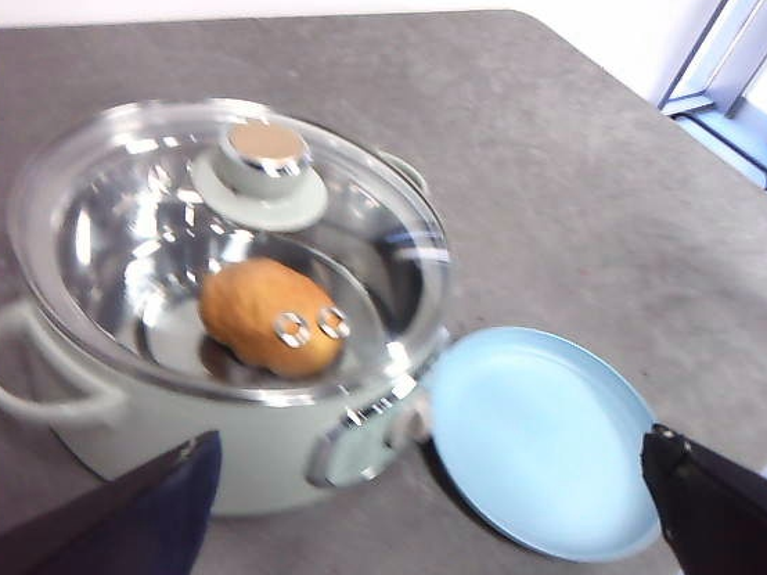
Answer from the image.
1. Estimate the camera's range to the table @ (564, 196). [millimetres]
Estimated at 758 millimetres.
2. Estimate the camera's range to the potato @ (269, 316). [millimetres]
Estimated at 367 millimetres.
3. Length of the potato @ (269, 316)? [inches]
close to 3.7 inches
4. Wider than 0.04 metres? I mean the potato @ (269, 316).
yes
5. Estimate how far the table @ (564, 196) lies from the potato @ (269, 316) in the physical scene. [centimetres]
That's roughly 48.8 centimetres.
